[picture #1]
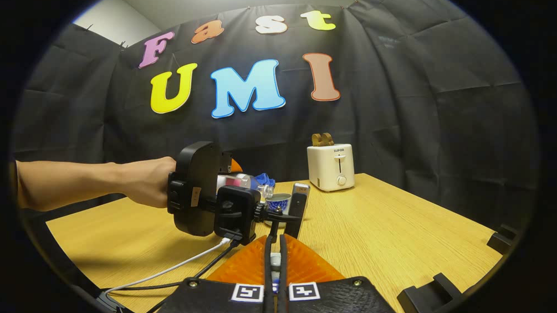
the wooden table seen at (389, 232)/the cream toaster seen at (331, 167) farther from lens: cream toaster
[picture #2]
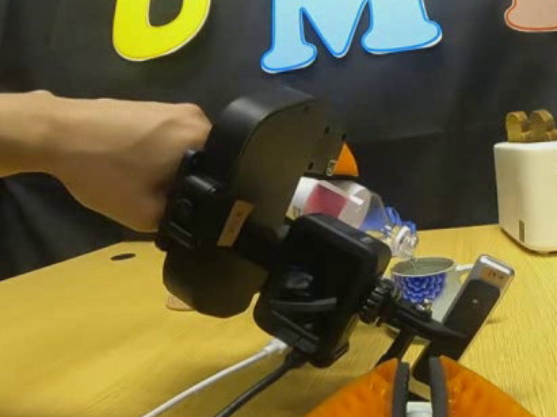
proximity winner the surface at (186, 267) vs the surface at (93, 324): surface at (186, 267)
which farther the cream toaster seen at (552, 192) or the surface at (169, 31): surface at (169, 31)
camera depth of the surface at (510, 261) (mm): 494
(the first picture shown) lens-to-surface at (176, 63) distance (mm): 781
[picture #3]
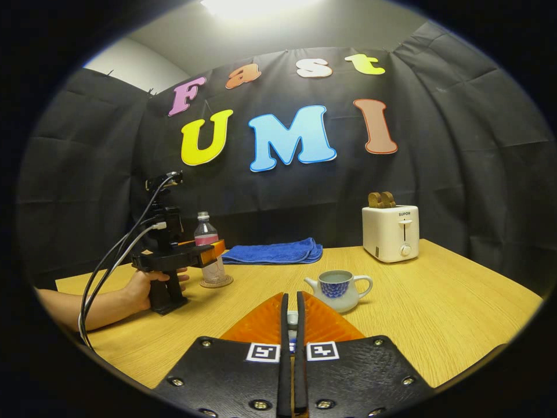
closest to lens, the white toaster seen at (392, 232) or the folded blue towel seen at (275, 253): white toaster
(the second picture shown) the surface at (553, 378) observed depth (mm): 227
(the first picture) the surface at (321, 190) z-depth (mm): 592
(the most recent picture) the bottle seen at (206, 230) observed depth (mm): 415
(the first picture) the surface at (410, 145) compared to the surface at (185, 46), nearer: surface at (410, 145)
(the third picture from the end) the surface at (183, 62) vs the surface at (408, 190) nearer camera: surface at (408, 190)
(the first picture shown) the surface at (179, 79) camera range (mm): 767
